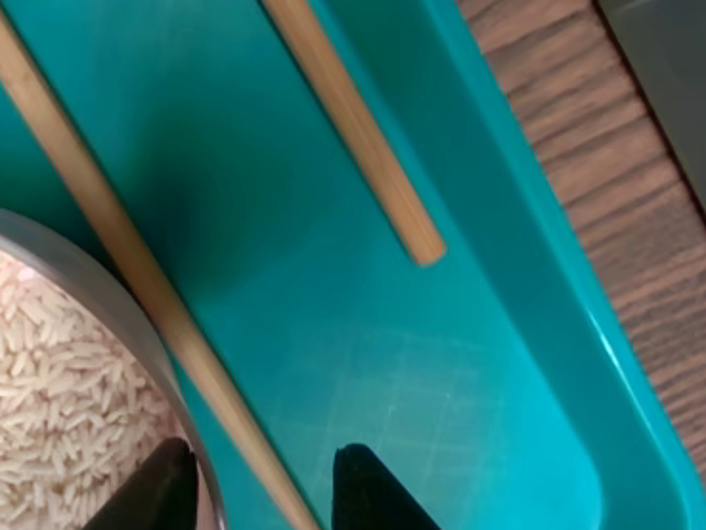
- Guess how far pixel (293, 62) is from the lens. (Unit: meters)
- Around 0.118 m.
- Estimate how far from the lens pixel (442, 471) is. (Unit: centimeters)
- Around 14.8 cm.
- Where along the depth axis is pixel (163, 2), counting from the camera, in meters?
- Around 0.111 m.
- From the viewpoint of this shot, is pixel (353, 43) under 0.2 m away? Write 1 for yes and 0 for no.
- 1
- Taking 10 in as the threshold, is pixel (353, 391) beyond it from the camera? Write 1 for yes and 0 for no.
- 0
